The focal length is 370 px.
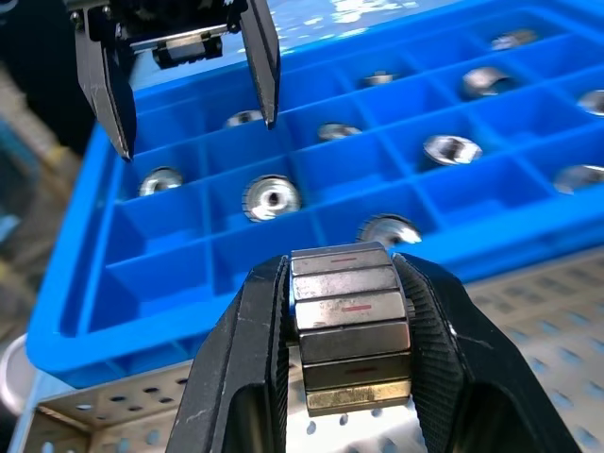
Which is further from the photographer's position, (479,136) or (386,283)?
(479,136)

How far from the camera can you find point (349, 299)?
7.8 cm

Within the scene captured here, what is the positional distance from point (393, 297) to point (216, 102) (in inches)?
10.09

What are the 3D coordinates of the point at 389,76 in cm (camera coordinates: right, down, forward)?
(7.2, -11.6, 28.6)

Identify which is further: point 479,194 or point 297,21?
point 297,21

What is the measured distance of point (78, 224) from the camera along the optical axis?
0.20 meters

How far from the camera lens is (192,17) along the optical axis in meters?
0.18

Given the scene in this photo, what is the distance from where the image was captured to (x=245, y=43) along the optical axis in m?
0.17

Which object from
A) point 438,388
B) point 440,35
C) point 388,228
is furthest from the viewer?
point 440,35

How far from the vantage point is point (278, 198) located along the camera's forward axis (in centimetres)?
21.5

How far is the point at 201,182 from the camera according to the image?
22.5 centimetres

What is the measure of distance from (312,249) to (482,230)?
0.293 feet

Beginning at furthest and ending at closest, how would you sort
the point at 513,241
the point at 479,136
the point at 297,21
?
the point at 297,21
the point at 479,136
the point at 513,241

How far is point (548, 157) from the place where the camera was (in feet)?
0.67

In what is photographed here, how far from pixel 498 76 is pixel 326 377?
250mm

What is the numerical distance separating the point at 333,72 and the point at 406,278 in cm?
24.6

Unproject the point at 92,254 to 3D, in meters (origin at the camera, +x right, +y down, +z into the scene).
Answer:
(-0.104, 0.014, 0.190)

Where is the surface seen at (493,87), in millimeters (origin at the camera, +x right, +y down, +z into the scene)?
(132, -93, 247)

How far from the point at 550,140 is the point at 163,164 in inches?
9.40

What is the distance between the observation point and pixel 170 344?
13.8 cm

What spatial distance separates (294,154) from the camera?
22.7 centimetres

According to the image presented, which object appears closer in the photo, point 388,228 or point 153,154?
point 388,228

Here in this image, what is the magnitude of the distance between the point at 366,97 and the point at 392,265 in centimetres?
20.7
